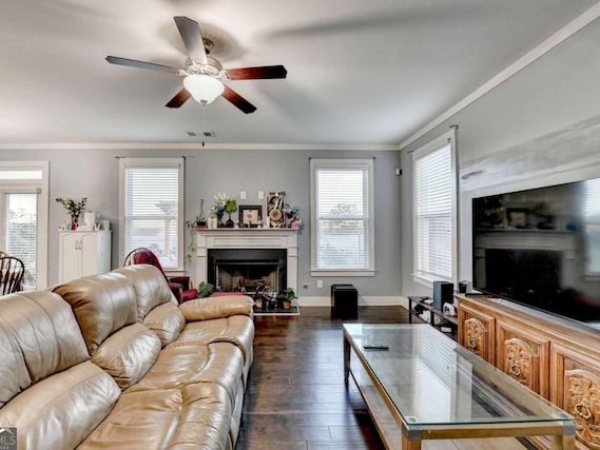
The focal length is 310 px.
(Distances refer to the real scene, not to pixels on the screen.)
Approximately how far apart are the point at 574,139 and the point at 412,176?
2560mm

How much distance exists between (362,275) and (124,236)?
394cm

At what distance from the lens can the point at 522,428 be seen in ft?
4.43

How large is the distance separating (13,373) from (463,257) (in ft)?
12.1

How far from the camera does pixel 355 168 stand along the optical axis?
5.14 metres

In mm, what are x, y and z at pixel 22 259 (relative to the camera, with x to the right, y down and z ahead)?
(-4459, 560, 4718)

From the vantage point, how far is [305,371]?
109 inches

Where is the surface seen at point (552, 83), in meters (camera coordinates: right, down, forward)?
(1.87, -1.05, 2.37)

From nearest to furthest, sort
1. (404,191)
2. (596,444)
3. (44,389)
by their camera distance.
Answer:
(44,389)
(596,444)
(404,191)

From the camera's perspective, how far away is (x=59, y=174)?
4.81 m

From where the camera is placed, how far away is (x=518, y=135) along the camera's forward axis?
8.85 ft

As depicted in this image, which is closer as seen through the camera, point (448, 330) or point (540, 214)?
point (540, 214)

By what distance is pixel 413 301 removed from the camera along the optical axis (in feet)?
12.9

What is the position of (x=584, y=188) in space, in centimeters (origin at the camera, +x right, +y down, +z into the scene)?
(157, -20, 177)

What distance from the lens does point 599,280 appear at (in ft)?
5.58

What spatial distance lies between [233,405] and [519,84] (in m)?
3.25

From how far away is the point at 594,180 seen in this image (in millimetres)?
1715

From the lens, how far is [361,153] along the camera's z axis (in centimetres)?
517

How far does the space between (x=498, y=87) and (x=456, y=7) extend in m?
1.24

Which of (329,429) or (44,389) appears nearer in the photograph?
(44,389)

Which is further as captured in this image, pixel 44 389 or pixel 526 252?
pixel 526 252

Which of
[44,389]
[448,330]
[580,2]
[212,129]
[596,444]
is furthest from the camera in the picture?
[212,129]

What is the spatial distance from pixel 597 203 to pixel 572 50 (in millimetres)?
1240
